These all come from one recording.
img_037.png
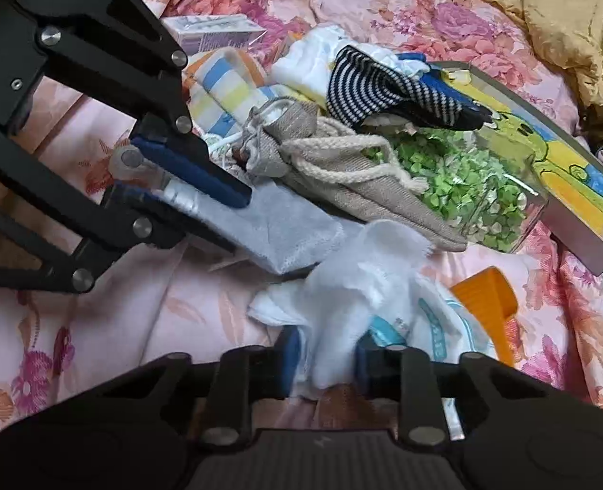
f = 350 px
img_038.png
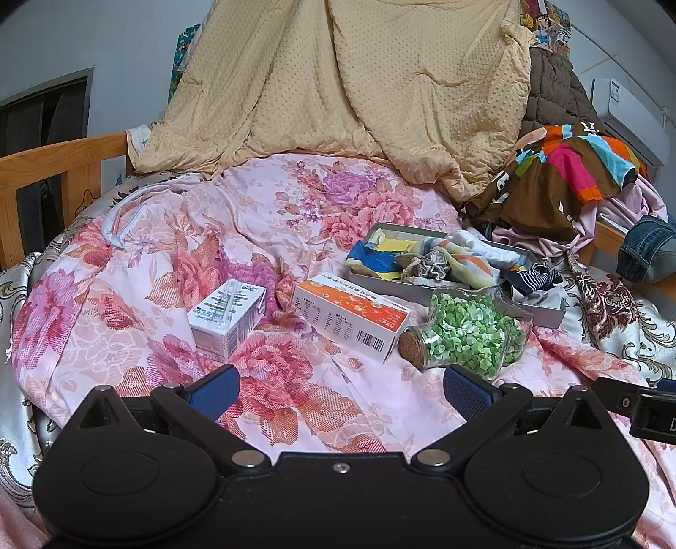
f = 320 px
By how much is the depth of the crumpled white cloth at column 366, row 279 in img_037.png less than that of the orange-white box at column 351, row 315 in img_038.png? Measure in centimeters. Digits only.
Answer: 20.5
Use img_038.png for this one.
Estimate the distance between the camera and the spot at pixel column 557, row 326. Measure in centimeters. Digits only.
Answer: 40.7
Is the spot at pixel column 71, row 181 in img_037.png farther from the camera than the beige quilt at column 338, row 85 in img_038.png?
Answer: no
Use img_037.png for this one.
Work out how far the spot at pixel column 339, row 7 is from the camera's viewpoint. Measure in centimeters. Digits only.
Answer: 51.3
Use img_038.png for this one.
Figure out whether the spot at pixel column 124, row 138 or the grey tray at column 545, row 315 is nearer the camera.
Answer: grey tray at column 545, row 315
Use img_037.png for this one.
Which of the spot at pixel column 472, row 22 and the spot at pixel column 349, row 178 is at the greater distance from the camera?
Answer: spot at pixel column 472, row 22
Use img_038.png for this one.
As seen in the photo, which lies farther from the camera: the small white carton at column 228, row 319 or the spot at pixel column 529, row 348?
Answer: spot at pixel column 529, row 348
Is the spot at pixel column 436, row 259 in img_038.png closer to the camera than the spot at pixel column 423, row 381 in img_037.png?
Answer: no
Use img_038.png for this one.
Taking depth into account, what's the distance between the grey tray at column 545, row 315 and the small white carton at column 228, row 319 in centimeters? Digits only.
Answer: 43.1
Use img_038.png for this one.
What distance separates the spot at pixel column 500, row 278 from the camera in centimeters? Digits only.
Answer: 44.1
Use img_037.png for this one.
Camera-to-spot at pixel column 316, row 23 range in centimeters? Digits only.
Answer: 44.8
